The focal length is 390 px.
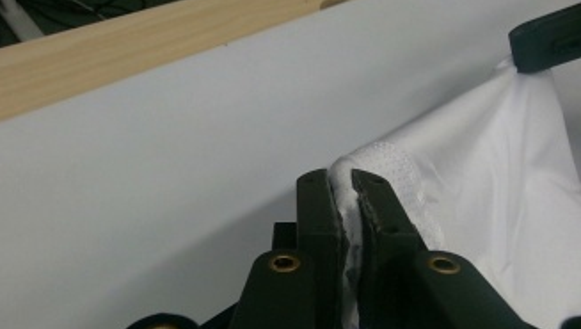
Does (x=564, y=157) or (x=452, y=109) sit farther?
(x=564, y=157)

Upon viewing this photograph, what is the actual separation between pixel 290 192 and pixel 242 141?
0.05 meters

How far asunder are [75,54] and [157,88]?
9.3cm

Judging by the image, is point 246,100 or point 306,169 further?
point 246,100

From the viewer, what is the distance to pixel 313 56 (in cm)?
29.5

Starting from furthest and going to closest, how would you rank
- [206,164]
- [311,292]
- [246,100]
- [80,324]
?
[246,100], [206,164], [80,324], [311,292]

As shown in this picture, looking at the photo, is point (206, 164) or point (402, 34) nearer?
point (206, 164)

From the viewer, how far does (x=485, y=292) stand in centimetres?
6.2

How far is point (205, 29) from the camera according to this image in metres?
0.34

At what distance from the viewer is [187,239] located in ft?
0.61

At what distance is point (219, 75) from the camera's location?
0.875ft

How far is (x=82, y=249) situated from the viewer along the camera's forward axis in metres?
0.18

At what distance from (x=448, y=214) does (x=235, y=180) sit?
0.11 m

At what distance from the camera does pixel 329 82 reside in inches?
10.89

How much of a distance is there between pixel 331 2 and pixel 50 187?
0.31 meters

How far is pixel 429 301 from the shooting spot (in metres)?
0.06

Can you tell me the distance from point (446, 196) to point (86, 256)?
16.5 centimetres

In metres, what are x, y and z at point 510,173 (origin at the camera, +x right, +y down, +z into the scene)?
(0.118, 0.005, 0.200)

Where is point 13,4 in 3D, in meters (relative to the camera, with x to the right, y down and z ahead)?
(-0.897, -0.518, 1.299)

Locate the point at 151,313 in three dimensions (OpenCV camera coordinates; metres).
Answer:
(-0.060, 0.064, 0.166)

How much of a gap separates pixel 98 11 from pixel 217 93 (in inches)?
55.93

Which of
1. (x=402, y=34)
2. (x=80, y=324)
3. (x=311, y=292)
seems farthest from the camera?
(x=402, y=34)

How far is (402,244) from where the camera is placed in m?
0.08
